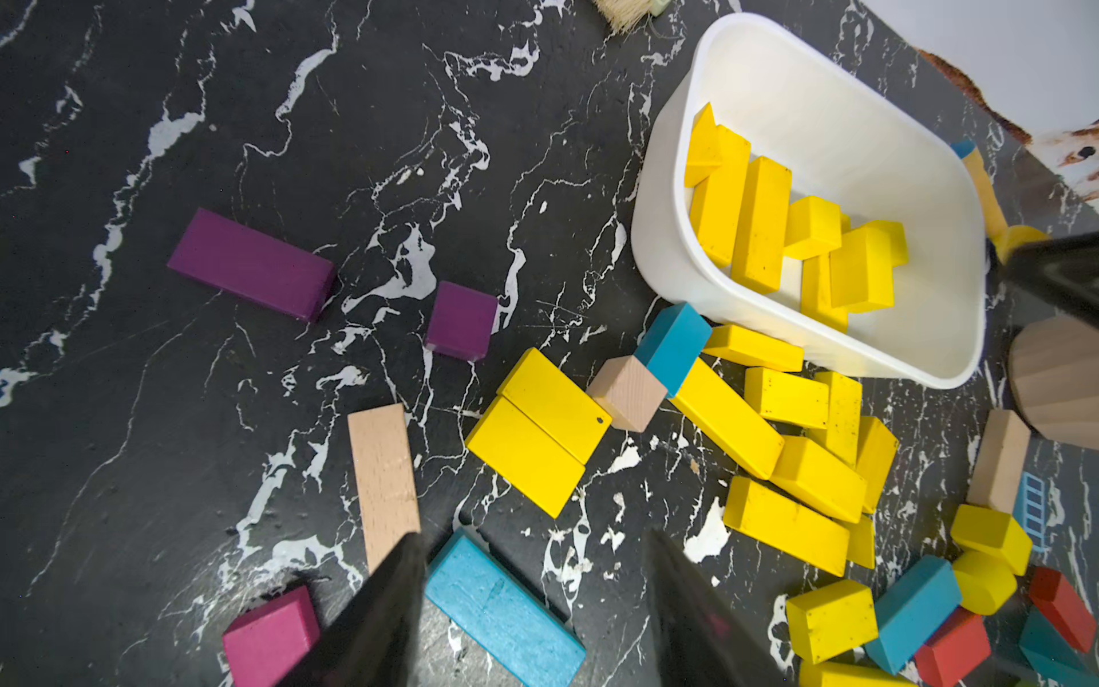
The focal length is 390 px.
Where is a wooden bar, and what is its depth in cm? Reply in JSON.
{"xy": [382, 482], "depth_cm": 17.9}
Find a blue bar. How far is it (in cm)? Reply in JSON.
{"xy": [505, 608], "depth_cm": 18.7}
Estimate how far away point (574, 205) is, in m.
0.245
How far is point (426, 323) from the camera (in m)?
0.208
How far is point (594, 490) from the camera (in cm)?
22.4
